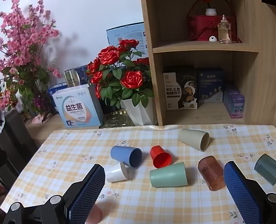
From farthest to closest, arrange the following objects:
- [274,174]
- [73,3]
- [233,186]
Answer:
[73,3] > [274,174] > [233,186]

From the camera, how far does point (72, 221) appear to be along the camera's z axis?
67mm

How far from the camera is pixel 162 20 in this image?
771 millimetres

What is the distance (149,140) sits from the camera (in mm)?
655

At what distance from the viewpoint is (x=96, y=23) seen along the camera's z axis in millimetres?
881

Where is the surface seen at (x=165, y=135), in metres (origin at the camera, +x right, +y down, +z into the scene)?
(0.115, 0.096, 0.655)

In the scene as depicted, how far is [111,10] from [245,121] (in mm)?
959

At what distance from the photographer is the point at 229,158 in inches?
18.57

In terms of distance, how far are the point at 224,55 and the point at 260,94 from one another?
36.7 cm

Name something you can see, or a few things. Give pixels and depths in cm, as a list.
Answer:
- green cup [168,178]: 41.4 cm

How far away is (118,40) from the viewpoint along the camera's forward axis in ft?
2.73

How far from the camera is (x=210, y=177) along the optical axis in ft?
1.24

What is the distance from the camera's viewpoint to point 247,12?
45.5 centimetres

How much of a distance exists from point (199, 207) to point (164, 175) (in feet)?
0.44

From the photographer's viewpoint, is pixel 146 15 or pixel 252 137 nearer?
pixel 146 15

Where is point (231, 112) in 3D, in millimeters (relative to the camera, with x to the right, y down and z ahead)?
(453, -6, 695)

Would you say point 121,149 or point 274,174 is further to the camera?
point 121,149

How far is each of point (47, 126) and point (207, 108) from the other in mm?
1076
